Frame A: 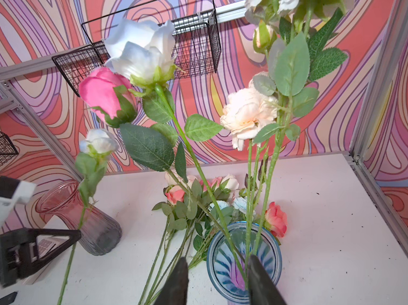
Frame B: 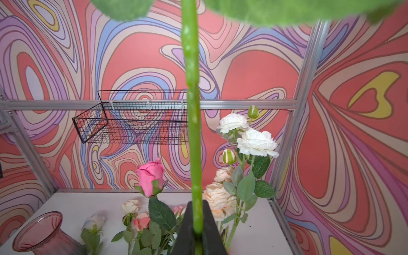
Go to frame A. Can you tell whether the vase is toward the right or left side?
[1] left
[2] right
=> [1]
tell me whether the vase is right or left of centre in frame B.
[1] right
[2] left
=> [2]
